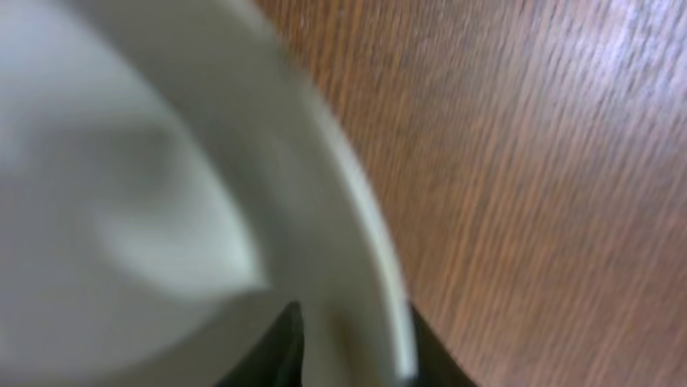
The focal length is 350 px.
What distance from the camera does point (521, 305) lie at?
106 mm

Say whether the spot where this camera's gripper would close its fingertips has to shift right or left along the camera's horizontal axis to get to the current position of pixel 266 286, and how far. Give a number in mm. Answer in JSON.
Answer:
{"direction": "left", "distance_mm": 24}

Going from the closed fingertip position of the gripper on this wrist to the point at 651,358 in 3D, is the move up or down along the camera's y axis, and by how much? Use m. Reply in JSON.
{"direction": "down", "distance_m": 0.018}

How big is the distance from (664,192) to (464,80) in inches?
2.55

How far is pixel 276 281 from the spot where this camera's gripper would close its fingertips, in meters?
0.028

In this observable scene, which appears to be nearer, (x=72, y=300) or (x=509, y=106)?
(x=509, y=106)

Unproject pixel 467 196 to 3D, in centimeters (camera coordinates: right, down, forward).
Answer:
(3.6, 0.1, 9.8)

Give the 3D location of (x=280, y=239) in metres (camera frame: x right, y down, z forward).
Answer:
(-0.019, 0.015, 0.110)

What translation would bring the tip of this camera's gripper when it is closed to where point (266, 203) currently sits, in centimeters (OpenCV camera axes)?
(-2.2, -3.1, 1.2)

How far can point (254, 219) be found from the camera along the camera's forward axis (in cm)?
10.8

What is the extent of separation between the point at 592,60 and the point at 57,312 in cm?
18.1

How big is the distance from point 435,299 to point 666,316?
70mm

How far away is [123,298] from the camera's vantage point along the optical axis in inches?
4.59

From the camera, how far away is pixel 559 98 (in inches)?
3.54

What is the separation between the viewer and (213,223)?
0.357 feet

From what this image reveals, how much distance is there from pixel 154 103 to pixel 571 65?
0.113 metres

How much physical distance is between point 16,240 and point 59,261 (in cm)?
1.4

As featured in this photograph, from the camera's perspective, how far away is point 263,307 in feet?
0.379

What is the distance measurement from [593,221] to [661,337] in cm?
4.6

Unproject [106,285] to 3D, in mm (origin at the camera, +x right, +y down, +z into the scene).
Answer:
(-78, 31, 116)

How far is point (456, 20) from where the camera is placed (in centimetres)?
8.6

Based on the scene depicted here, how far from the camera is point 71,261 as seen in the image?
0.373 ft

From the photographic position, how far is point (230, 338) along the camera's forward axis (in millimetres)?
119

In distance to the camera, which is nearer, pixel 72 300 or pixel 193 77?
pixel 193 77
